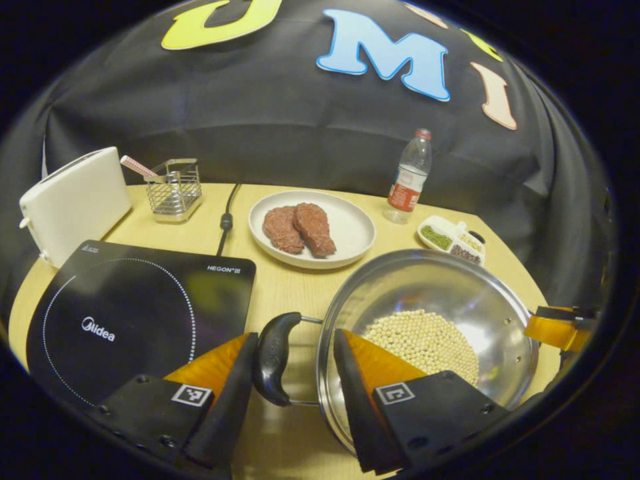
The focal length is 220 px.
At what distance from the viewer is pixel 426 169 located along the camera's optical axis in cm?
38.0

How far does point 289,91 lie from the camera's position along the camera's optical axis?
36.7 cm

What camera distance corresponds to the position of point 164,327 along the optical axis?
5.15 inches

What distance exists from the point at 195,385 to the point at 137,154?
2.047 ft

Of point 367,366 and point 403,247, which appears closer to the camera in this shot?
point 367,366

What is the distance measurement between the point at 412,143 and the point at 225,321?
1.529 feet

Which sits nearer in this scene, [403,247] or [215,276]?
[215,276]

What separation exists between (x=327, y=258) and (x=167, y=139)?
501 millimetres

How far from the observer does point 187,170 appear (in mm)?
315

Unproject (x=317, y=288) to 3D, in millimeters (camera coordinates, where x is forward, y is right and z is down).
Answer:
(278, -2, 73)

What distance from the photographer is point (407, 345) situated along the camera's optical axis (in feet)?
0.65

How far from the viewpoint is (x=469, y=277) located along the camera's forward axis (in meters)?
0.23

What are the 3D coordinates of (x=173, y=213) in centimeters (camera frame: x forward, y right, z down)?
(31.7, -26.4, -5.7)

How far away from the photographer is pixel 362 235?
0.37m

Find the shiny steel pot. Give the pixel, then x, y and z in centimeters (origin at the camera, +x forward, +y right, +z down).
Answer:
[433,313], at (23.8, 15.2, 10.7)

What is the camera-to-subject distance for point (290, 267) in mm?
301

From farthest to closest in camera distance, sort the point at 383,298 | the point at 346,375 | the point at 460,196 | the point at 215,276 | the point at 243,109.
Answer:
1. the point at 460,196
2. the point at 243,109
3. the point at 383,298
4. the point at 215,276
5. the point at 346,375

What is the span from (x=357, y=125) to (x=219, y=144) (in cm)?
33.4
